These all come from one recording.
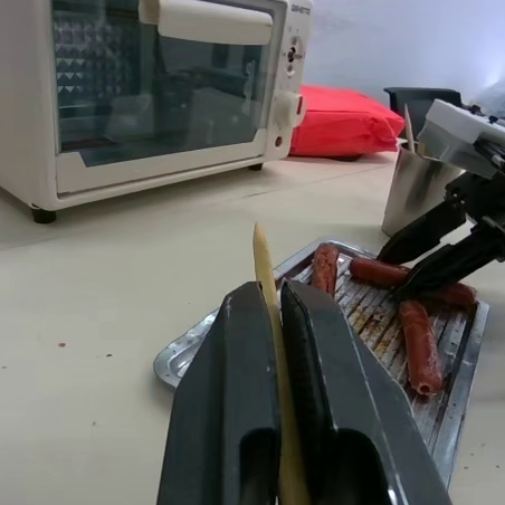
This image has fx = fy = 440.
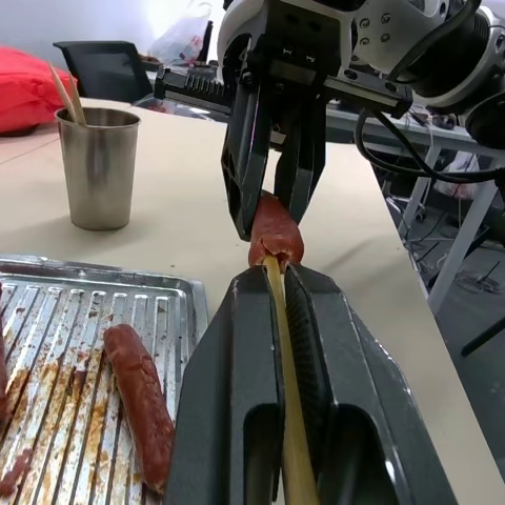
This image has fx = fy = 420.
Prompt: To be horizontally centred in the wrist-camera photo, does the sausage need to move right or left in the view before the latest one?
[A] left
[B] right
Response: [A] left

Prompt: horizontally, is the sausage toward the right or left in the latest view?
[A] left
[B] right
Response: [A] left

